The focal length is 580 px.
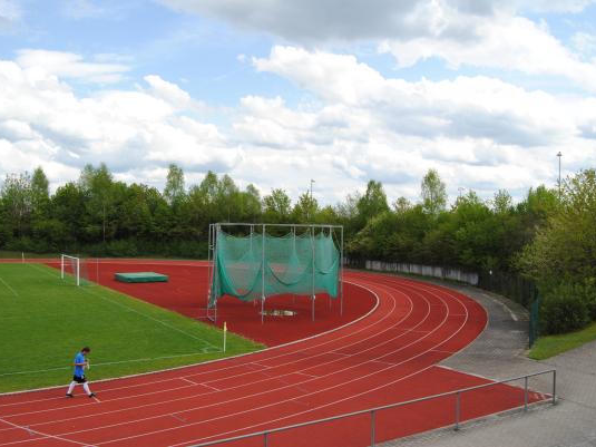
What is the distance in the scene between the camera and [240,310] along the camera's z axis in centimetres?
3890

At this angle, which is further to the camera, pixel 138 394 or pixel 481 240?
pixel 481 240

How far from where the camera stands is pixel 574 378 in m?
21.7

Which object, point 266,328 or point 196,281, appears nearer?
point 266,328

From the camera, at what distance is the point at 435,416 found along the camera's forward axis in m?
16.9

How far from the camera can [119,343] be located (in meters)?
27.1

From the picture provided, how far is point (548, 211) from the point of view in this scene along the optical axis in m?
39.6

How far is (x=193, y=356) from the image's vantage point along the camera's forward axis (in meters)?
24.9

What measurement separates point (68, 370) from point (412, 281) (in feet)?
142

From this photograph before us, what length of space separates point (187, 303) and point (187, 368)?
64.2 feet

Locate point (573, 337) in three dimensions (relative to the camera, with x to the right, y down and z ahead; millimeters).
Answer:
(13417, 5545, 28180)

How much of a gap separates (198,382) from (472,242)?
4174cm

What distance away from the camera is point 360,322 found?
34658mm

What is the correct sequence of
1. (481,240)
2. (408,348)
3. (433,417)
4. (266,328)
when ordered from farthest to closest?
1. (481,240)
2. (266,328)
3. (408,348)
4. (433,417)

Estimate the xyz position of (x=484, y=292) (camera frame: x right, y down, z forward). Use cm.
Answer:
(1636, 608, 5077)

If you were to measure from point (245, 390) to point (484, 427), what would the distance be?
8006mm

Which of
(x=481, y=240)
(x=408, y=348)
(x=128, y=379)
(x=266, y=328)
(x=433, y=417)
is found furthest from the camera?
(x=481, y=240)

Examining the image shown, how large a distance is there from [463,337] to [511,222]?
25.5 metres

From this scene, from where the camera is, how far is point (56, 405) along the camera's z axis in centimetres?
1775

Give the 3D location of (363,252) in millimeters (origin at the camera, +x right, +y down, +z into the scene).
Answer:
(8877, 3922, 77830)

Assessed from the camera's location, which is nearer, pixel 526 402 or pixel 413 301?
pixel 526 402

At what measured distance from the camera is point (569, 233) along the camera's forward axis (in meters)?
34.3

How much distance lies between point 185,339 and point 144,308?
1118 centimetres
